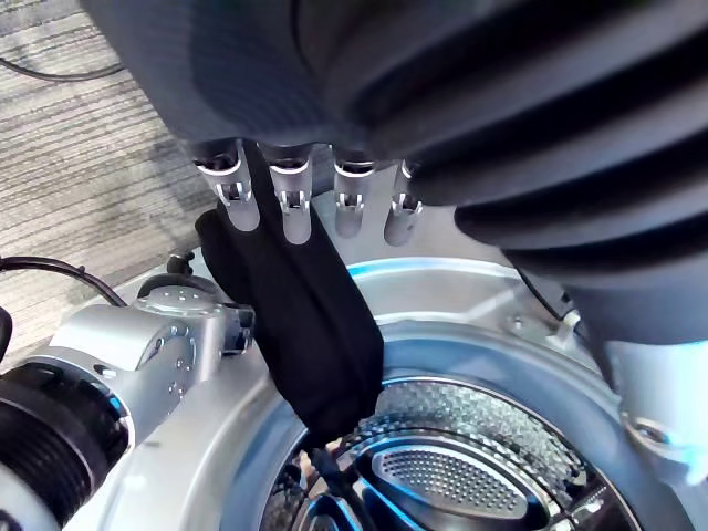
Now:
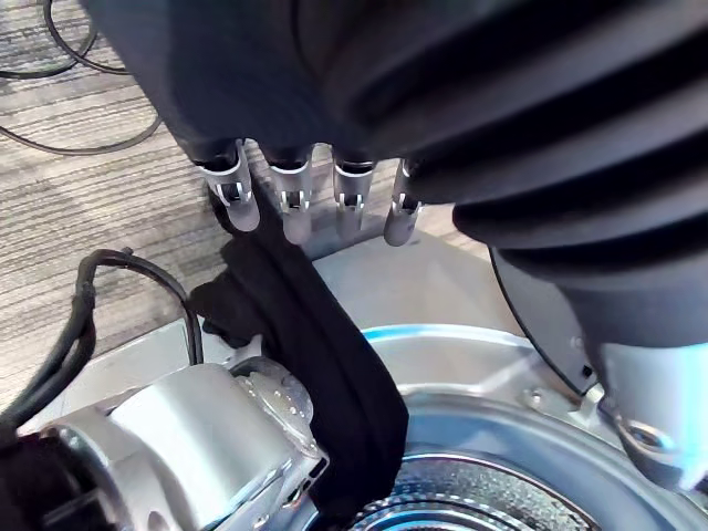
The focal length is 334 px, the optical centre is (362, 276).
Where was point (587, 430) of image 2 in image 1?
[564, 353]
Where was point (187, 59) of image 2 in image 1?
on the gripper
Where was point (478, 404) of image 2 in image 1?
[461, 330]
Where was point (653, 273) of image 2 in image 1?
on the gripper
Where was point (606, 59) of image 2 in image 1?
on the gripper
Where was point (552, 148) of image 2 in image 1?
on the gripper
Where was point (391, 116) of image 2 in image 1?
on the gripper
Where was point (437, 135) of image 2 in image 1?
on the gripper
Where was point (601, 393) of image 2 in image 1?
[579, 321]
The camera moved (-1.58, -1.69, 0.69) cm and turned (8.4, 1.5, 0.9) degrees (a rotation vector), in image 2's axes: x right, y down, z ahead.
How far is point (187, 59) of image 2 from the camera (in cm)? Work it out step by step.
In image 1: it moves with the camera, so can't triangulate
Depth by eye ≈ 6.0 cm
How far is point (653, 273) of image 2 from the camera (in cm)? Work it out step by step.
In image 1: it moves with the camera, so can't triangulate
Depth by eye ≈ 4.8 cm
